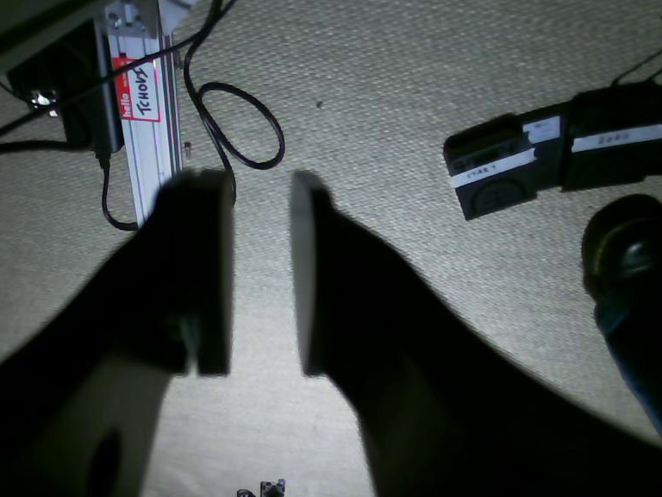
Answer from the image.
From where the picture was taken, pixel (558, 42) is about 69.6 centimetres away.
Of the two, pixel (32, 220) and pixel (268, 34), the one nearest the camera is pixel (268, 34).
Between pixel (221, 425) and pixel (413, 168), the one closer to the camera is pixel (413, 168).
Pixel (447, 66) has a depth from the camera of 70.5 centimetres.
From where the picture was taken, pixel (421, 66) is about 70.2 centimetres away.
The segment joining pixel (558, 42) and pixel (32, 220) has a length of 94.0 centimetres.
